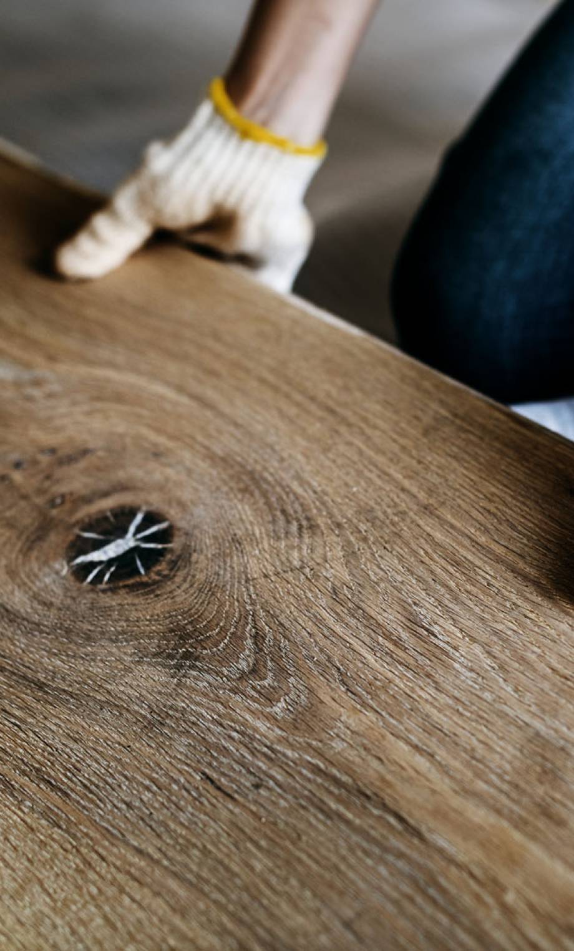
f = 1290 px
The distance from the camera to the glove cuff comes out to 77.6 centimetres.
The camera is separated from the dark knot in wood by 60.8 centimetres.
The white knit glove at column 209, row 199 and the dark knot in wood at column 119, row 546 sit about 26.4 centimetres from each other.
